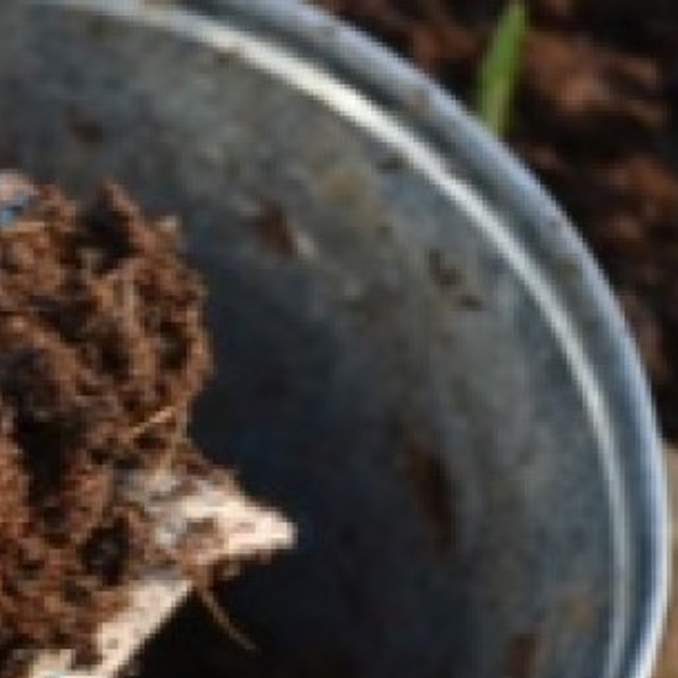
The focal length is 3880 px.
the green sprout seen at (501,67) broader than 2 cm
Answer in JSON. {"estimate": false}
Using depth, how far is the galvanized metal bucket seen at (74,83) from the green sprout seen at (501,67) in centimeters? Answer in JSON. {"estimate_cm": 12.9}
